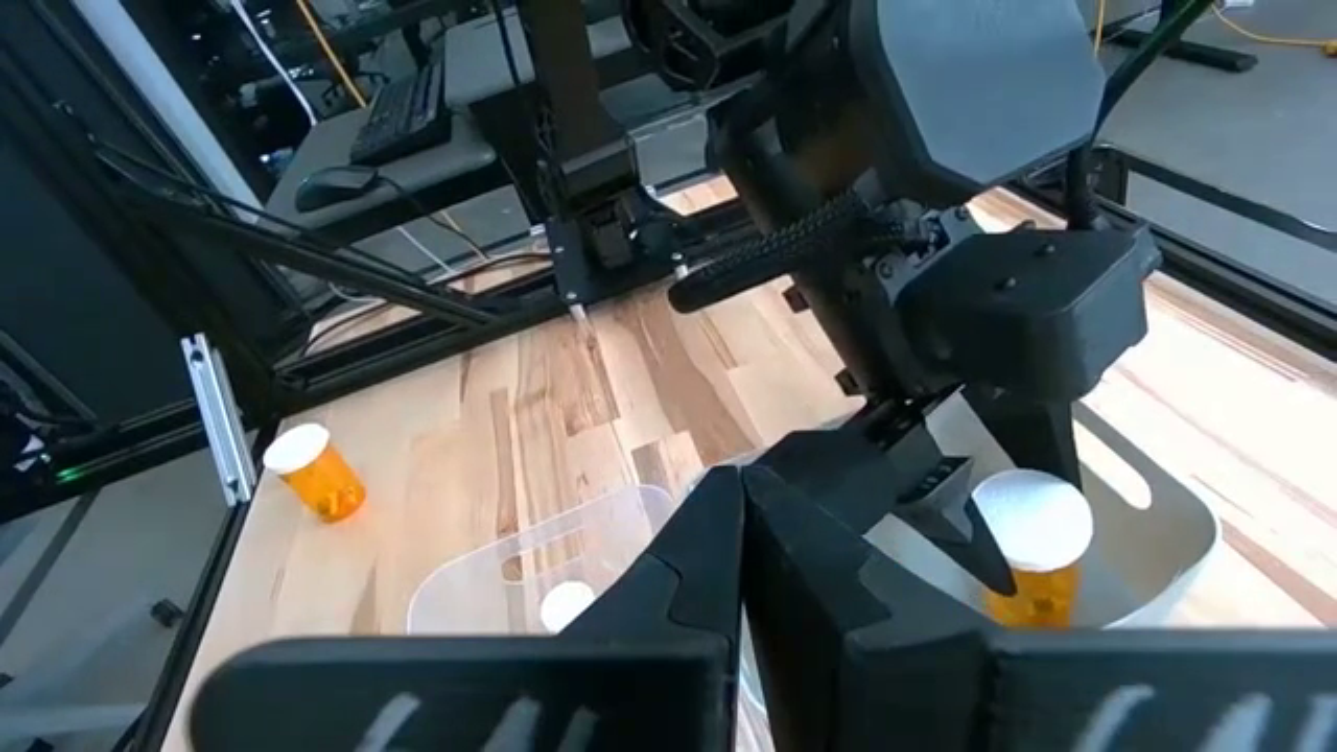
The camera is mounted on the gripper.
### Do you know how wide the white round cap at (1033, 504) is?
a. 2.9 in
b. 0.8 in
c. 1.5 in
c

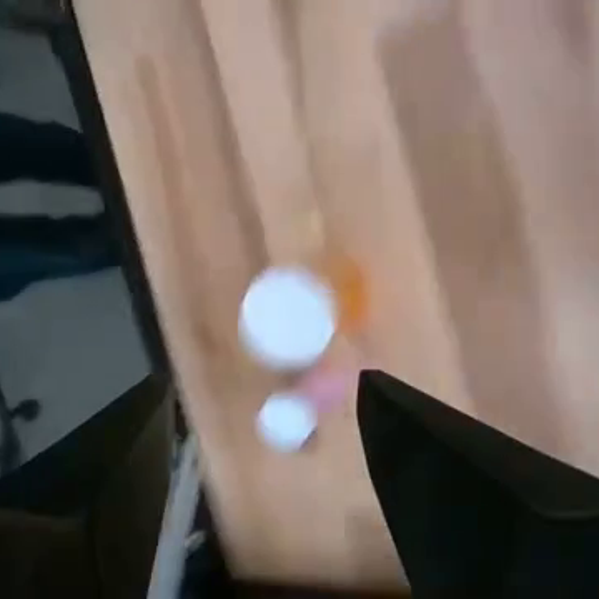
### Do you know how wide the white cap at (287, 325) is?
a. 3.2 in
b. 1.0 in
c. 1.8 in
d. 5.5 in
c

